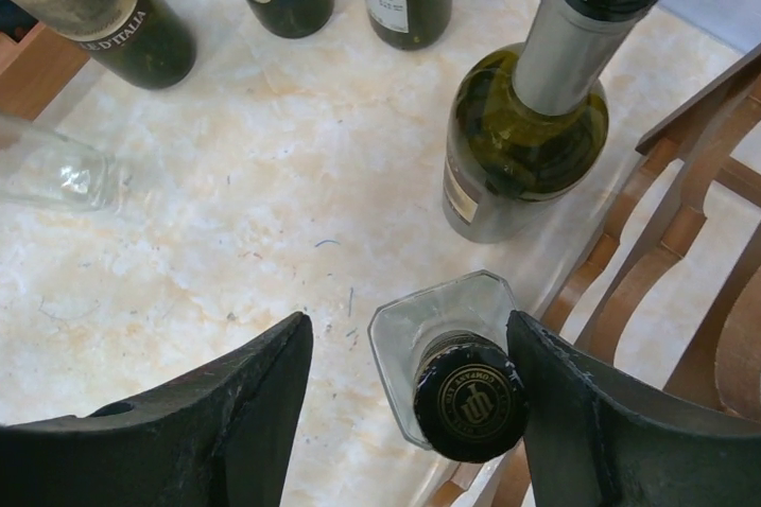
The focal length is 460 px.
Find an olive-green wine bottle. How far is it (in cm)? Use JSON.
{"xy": [529, 116], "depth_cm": 17.6}
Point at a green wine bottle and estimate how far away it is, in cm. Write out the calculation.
Location: (410, 21)
Endpoints: (372, 24), (447, 24)
Size in the image = 447 − 372 = 75 px
True size ≈ 6.3 cm
Distance = focal length × true size ÷ size in the image = 460 × 6.3 ÷ 75 = 38.6 cm
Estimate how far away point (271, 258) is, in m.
0.395
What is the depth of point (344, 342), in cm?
38.7
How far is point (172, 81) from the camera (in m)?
0.404
